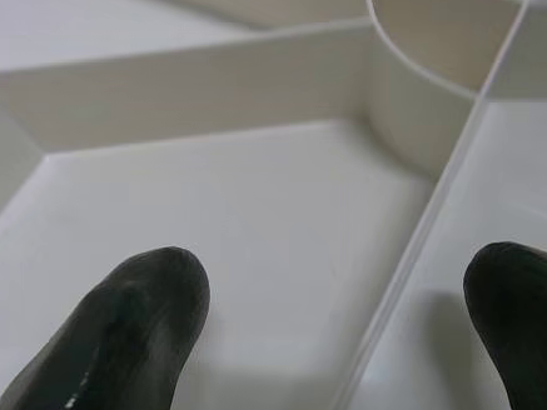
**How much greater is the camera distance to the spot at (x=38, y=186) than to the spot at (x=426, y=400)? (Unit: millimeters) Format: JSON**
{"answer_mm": 71}

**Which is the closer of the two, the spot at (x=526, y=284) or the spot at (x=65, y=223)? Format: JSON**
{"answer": "spot at (x=526, y=284)"}

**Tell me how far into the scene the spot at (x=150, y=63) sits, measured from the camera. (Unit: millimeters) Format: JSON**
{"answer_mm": 172}

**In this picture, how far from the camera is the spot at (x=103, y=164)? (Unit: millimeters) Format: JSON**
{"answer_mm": 175}

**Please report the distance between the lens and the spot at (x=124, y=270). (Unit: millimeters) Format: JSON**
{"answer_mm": 83}

